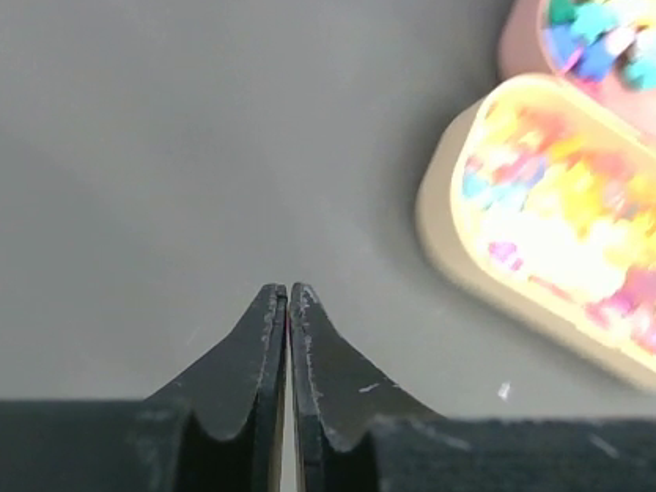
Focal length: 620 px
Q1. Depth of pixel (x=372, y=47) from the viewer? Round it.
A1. 32 centimeters.

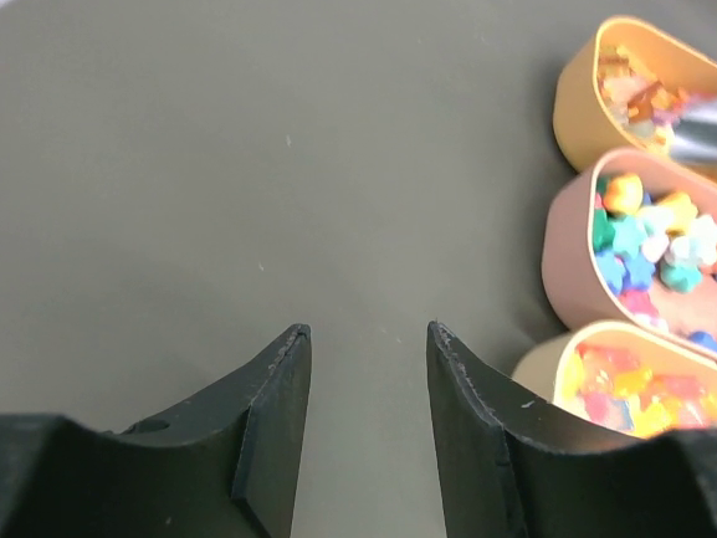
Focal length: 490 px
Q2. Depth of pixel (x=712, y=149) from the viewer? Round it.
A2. 30 centimeters.

